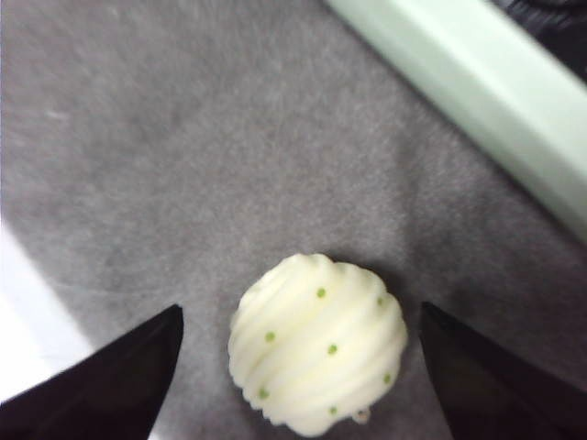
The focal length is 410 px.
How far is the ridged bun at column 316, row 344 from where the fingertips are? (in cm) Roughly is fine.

1 centimeter

